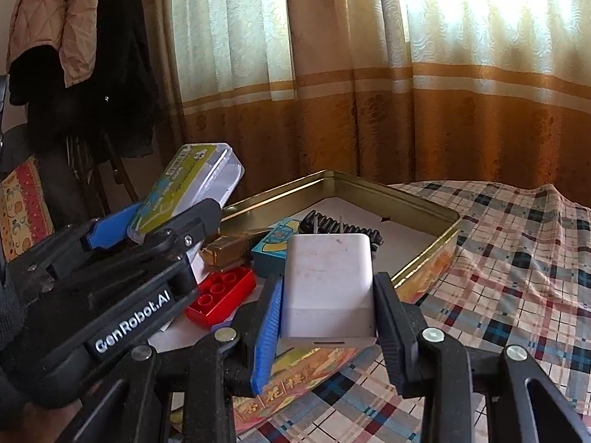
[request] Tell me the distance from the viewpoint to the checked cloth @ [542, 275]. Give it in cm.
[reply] 22.0
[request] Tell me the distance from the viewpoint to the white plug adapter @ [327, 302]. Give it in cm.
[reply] 10.5
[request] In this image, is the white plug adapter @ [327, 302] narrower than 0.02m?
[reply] no
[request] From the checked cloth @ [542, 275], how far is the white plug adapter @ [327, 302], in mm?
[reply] 245
